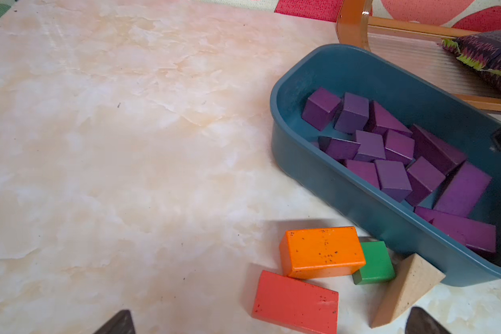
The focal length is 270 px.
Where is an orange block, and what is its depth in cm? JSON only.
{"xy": [317, 252], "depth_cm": 20.2}
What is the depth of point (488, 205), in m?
0.267
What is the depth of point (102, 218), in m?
0.220
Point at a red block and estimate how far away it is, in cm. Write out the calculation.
Pixel: (294, 304)
Edge pixels: (256, 293), (337, 317)
Size in the image = √((337 − 256)² + (317 − 293)²) = 84 px
True size ≈ 6.0 cm
Distance from the camera = focal length × true size / size in the image = 270 × 6.0 / 84 = 19.3 cm
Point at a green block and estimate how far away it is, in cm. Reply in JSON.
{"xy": [376, 272], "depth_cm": 21.3}
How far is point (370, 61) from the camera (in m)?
0.293
